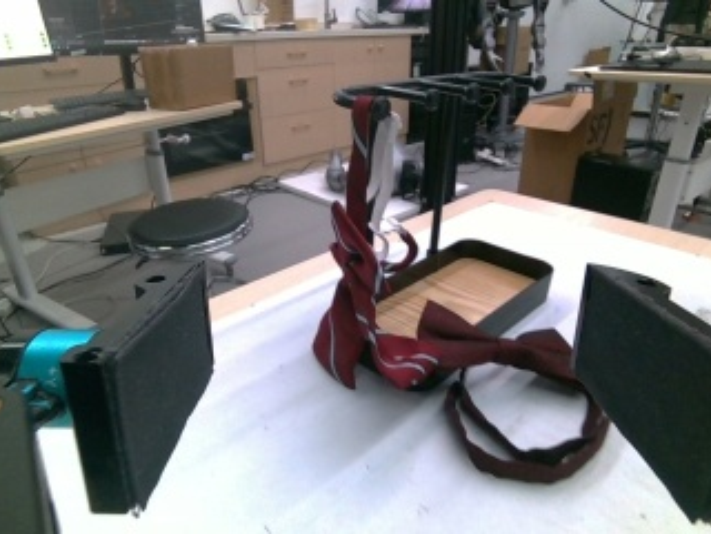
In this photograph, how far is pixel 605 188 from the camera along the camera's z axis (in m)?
2.08

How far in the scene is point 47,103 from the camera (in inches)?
79.73

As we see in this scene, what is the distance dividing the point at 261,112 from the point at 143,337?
288.9 centimetres

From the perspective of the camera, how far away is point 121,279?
6.016ft

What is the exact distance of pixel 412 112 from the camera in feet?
12.06

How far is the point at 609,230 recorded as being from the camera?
0.64m

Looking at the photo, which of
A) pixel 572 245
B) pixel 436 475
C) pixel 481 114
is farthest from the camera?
pixel 481 114

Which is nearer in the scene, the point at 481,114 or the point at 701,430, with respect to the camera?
the point at 701,430

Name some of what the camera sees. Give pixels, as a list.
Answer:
- plain tie (501,345)
- striped tie (352,301)

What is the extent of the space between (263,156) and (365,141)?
8.913 feet

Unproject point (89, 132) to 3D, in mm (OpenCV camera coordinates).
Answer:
(-680, -344, 1213)

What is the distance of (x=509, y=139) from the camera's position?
3.58m

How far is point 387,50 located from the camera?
330.2 centimetres

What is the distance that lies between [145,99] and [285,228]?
881mm

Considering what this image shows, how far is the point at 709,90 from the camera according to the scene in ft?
5.40

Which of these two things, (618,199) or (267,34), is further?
(267,34)

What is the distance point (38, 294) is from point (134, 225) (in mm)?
657

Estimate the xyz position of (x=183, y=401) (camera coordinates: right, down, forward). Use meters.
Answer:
(-0.031, 0.024, 0.085)
